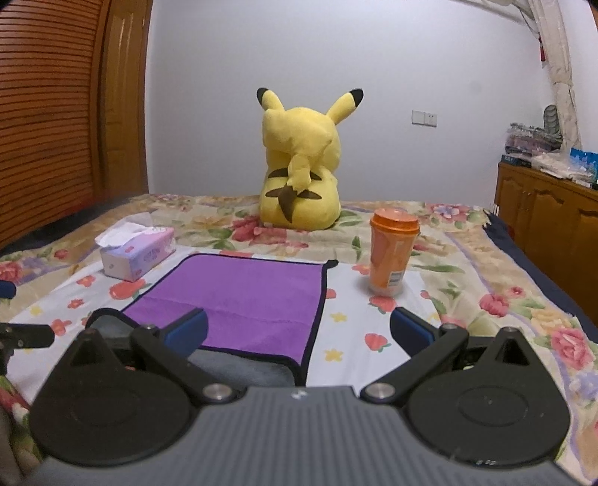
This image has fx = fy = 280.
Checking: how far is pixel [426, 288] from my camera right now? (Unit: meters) 0.473 m
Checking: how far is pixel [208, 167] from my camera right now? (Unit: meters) 1.805 m
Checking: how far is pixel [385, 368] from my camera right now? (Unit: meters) 0.297 m
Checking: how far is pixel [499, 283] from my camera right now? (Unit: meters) 0.507 m
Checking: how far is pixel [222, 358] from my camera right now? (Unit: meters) 0.280 m
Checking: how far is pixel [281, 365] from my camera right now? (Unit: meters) 0.267 m
